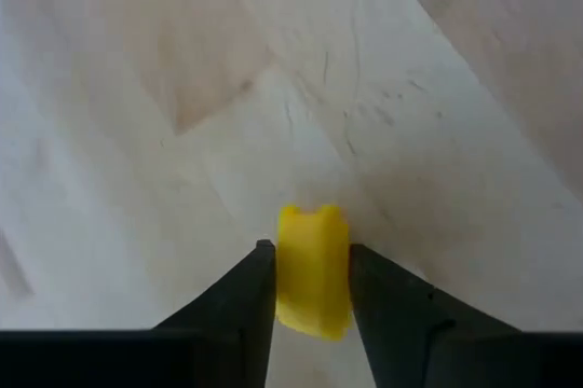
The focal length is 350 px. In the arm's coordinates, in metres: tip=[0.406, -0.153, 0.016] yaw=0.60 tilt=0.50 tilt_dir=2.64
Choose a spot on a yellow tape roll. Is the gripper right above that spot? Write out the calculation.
Yellow tape roll: pixel (312, 267)
Spot straight below the gripper: (313, 258)
Error right in the picture: about 0.002 m
Error up in the picture: about -0.001 m
Picture right, in the arm's axes = (cos(yaw), sin(yaw)) = (cos(0.60), sin(0.60)) = (0.825, 0.565)
Picture up, in the arm's axes = (-sin(yaw), cos(yaw)) = (-0.565, 0.825)
Move = error right * picture right + error up * picture up = 0.002 * (0.825, 0.565) + (-0.001) * (-0.565, 0.825) = (0.002, 0.000) m
New position = tip + move = (0.406, -0.153) + (0.002, 0.000) = (0.408, -0.153) m
Length of the move = sqrt(0.002^2 + 0.000^2) = 0.002 m
Lined up (within 0.02 m)? 0.002 < 0.02, so yes
